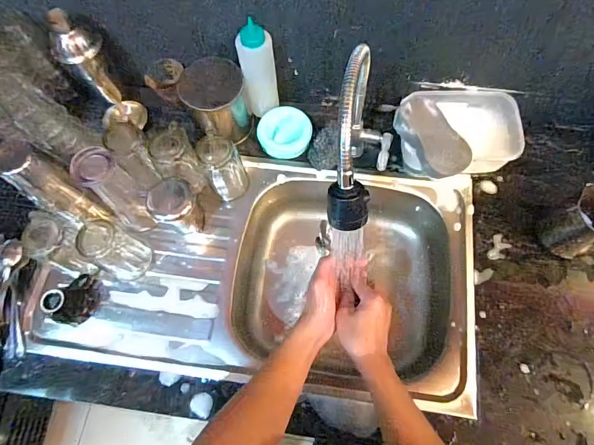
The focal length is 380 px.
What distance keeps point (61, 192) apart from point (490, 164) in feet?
2.45

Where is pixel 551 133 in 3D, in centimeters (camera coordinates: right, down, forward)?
(48.4, -17.0, 70.2)

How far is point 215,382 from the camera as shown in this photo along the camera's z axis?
1.984 feet

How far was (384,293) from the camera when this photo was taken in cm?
76.5

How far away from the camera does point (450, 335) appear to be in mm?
604

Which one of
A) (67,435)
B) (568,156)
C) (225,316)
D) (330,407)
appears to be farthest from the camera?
(67,435)

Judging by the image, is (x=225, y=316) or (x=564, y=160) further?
(x=564, y=160)

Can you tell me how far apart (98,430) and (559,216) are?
5.098 ft

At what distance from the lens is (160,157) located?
64.9 centimetres

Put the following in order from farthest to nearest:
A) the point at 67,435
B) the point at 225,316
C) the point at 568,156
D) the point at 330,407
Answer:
the point at 67,435
the point at 568,156
the point at 225,316
the point at 330,407

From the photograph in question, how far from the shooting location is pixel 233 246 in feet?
2.23

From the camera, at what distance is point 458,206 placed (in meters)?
0.68

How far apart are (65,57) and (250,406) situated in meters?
0.66

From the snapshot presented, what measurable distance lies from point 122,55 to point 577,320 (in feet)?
3.01

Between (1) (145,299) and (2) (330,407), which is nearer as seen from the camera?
(2) (330,407)

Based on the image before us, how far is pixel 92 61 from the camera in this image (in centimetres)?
69.1

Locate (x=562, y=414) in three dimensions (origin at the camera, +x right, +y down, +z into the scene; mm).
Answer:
(399, 288, 557)

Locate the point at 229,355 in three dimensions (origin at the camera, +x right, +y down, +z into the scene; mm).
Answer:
(-107, 215, 616)

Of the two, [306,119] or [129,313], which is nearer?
[129,313]

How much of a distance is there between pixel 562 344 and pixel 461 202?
27.6cm

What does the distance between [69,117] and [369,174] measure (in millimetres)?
517

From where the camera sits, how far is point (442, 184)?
70.0cm

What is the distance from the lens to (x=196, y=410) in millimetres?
580
